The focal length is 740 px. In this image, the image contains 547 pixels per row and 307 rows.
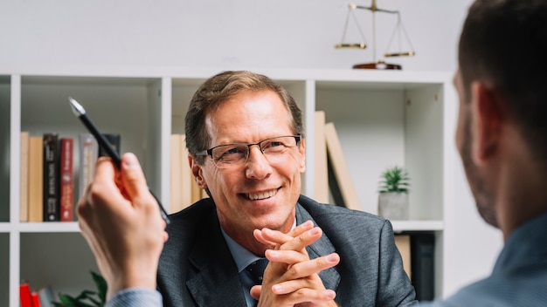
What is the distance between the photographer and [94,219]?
71 cm

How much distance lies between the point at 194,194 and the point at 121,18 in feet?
2.34

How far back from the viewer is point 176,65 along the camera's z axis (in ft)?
8.60

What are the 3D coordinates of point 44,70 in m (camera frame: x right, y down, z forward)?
(-0.70, -0.26, 2.26)

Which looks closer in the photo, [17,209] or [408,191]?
[17,209]

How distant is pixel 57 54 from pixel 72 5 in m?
0.18

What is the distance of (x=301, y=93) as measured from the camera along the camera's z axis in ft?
8.02

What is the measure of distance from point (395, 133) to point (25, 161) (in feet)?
4.47

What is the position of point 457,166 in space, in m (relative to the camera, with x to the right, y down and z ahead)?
(0.72, 0.05, 2.87)

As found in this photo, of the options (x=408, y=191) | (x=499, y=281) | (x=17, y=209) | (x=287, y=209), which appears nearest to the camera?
(x=499, y=281)

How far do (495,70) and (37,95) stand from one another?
7.10 ft

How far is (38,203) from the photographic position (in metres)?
2.28

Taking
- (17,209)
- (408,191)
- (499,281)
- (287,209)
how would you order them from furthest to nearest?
(408,191) → (17,209) → (287,209) → (499,281)

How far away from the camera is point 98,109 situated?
8.57ft

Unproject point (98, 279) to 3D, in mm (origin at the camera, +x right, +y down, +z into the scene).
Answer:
(-573, 413, 2406)

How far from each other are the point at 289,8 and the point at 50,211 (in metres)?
1.13

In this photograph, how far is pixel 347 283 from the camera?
5.98 feet

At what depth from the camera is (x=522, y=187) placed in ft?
2.14

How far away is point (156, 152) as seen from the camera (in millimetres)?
2406

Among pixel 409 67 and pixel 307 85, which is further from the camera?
pixel 409 67

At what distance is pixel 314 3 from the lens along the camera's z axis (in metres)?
2.75

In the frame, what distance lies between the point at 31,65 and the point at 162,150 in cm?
48
